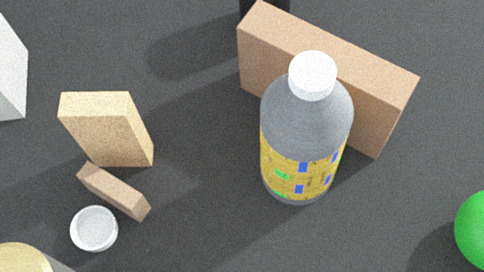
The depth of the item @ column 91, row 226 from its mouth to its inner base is 0.015 meters.
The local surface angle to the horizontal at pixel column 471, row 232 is 62 degrees.
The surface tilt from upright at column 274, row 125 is 31 degrees.
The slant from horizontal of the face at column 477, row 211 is 50 degrees.
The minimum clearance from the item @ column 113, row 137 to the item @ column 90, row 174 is 0.009 meters.
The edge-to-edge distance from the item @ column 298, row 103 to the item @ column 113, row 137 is 0.104 meters.
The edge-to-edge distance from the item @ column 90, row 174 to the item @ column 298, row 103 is 0.106 meters.
